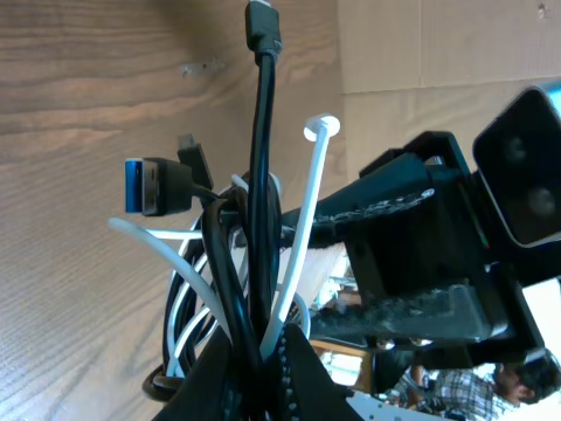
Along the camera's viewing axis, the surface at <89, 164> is 12.4 in out.
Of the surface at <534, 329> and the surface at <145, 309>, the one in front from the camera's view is the surface at <534, 329>.
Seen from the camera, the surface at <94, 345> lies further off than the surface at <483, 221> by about 6.6 in.
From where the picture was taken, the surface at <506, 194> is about 5.5 in away.
